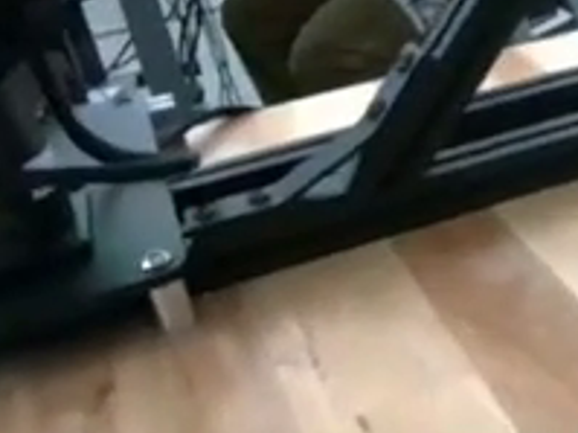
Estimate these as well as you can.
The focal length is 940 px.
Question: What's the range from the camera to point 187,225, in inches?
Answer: 14.9

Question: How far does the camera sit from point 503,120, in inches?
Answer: 16.9

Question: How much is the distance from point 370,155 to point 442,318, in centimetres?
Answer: 8.3

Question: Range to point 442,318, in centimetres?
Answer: 31.9

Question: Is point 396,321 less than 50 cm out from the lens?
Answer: Yep.

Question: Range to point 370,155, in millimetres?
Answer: 375

